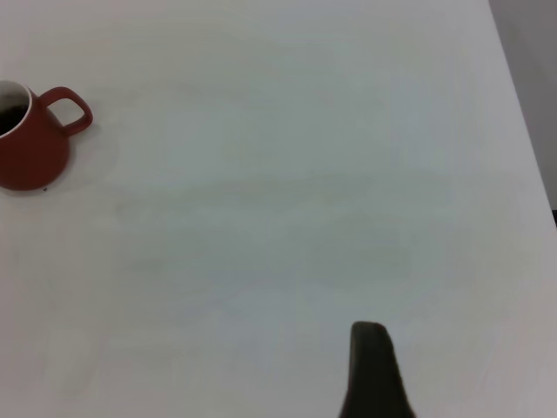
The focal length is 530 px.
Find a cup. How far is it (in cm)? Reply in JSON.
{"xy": [33, 140], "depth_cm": 52.7}
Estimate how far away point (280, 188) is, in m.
0.565
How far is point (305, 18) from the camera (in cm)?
68.8
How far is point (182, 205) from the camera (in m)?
0.558
